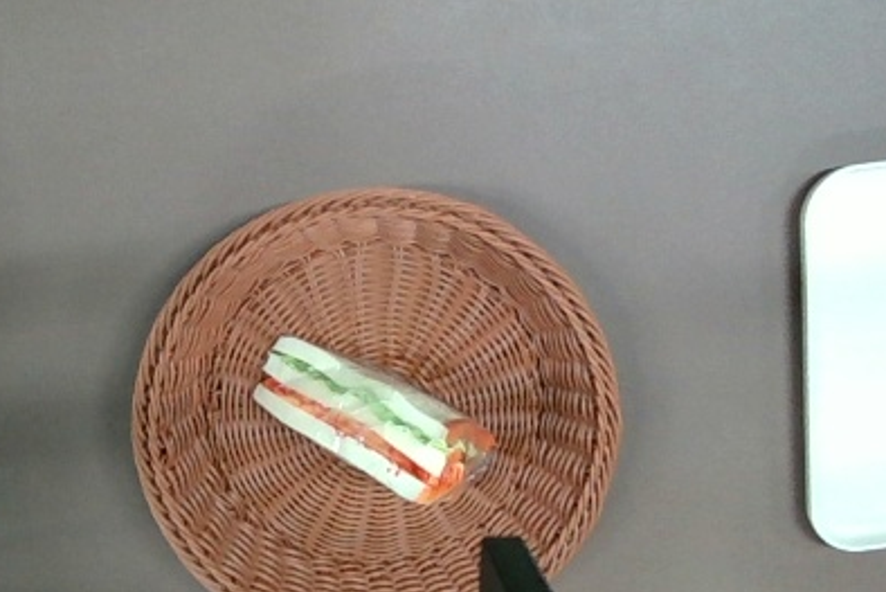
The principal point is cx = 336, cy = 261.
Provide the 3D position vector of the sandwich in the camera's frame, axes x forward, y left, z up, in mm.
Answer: [477, -23, -86]
